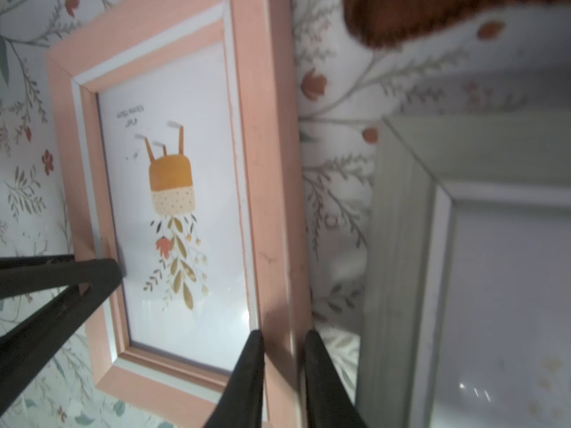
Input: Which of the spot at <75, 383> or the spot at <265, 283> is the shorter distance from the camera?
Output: The spot at <265, 283>
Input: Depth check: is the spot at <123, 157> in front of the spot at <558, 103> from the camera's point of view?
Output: Nope
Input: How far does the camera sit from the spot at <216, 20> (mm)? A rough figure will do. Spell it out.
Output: Ninety-nine millimetres
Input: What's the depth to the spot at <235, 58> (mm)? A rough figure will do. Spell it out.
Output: Ninety-five millimetres
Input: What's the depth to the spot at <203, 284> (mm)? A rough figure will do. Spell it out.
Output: One hundred twenty-nine millimetres
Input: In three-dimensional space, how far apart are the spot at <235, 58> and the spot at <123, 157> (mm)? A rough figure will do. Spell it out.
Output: Ninety-four millimetres
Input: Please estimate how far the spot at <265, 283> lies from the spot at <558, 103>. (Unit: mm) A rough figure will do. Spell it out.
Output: One hundred eleven millimetres
